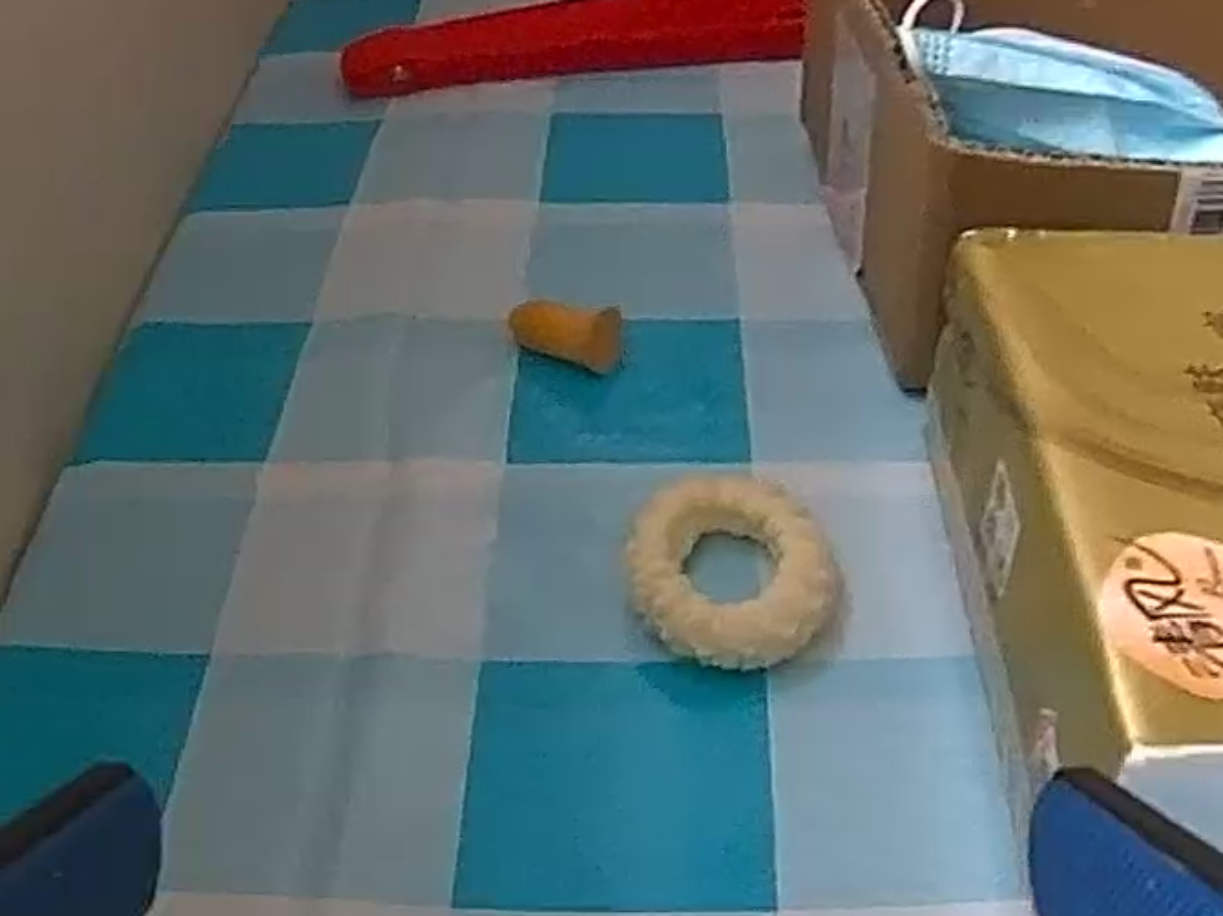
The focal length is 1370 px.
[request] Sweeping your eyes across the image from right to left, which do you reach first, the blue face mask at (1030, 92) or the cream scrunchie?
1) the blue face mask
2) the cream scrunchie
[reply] 1
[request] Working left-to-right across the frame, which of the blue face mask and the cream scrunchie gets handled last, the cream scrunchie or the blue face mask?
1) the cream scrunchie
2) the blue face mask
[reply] 2
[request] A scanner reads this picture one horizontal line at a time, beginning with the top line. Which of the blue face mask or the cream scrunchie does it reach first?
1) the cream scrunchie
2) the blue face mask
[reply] 2
